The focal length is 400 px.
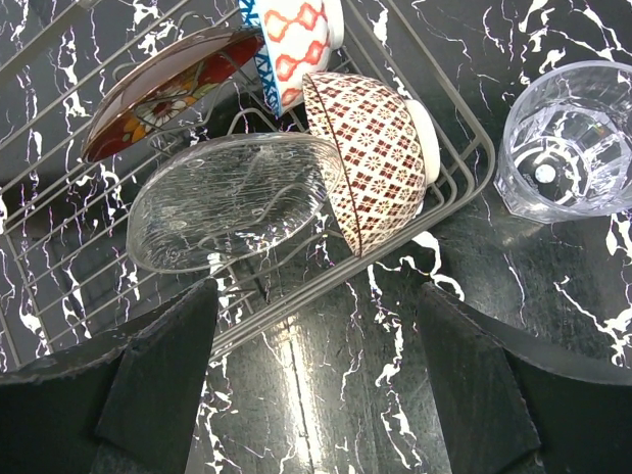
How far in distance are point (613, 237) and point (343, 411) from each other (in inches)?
9.22

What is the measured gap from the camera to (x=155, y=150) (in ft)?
1.26

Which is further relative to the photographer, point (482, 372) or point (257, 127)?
point (257, 127)

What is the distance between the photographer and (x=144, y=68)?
0.24 metres

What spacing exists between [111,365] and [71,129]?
42.4cm

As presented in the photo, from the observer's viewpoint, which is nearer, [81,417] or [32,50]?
[81,417]

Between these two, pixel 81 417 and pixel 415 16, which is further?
pixel 415 16

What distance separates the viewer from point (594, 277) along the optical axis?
277 millimetres

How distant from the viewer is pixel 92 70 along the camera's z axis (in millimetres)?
417

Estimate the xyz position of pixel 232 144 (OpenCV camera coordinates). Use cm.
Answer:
(-4.5, -4.9, 21.4)

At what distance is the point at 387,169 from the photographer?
221 mm

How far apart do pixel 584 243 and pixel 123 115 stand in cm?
32.0

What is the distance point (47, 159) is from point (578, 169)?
491mm

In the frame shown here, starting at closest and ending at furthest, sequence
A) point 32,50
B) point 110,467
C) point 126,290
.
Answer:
point 110,467 < point 126,290 < point 32,50

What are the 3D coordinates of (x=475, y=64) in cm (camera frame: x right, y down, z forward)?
(12.6, -13.6, 31.5)

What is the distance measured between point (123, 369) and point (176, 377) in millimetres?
31

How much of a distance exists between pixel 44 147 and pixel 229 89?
0.22 metres

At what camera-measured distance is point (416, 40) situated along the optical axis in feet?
1.07

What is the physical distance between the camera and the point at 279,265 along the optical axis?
339mm

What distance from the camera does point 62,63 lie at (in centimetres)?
42.8

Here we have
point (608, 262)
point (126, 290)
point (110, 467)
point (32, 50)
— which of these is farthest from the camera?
point (32, 50)

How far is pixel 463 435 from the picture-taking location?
0.10 meters

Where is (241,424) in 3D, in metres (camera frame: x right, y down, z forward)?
(-0.063, 0.157, 0.332)
